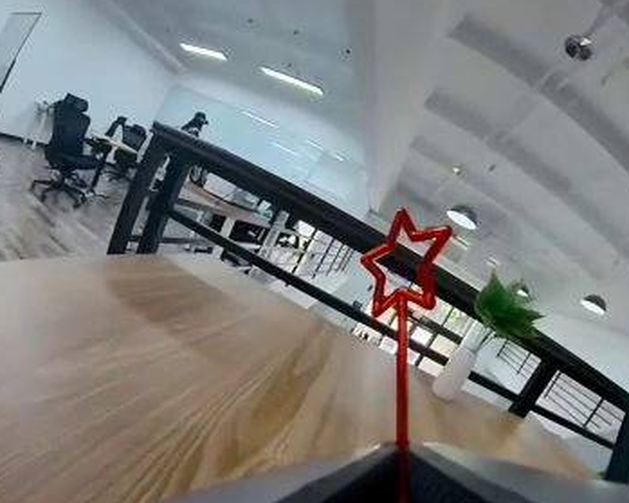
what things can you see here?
a red star on a stick, a plant in a white vase, a wooden tabletop, black railing, office chairs, ceiling lights

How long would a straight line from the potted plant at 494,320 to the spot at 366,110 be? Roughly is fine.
2.5 m

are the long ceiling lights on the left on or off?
they look switched on.

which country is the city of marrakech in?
morocco

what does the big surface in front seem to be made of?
wood, or something wood-look

